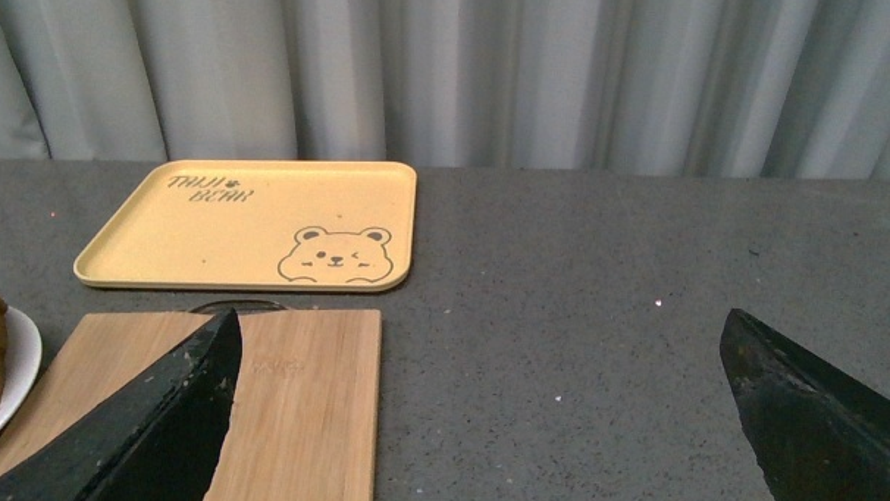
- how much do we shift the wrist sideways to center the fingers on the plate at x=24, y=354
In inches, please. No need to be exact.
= left by 12
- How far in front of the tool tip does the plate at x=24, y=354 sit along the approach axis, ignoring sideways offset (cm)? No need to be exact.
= 23
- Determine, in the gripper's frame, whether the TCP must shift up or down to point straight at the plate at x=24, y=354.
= down
